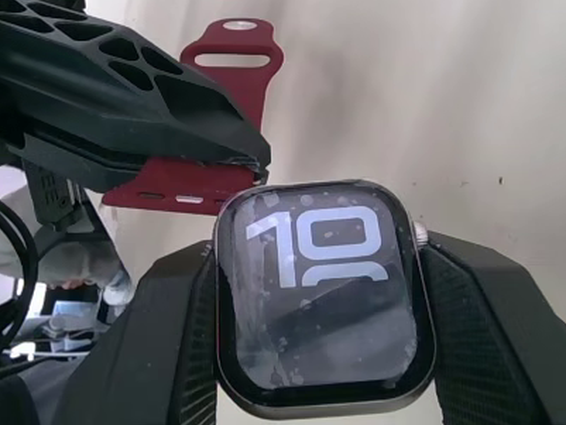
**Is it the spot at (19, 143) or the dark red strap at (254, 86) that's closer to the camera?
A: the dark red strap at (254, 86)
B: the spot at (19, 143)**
B

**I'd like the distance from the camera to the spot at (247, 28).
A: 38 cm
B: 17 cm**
B

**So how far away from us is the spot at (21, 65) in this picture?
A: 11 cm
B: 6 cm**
A

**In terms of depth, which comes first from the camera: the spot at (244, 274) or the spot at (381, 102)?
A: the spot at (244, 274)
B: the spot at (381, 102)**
A

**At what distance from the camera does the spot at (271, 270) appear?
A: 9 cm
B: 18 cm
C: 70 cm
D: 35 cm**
A

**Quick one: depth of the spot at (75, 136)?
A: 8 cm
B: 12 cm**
B

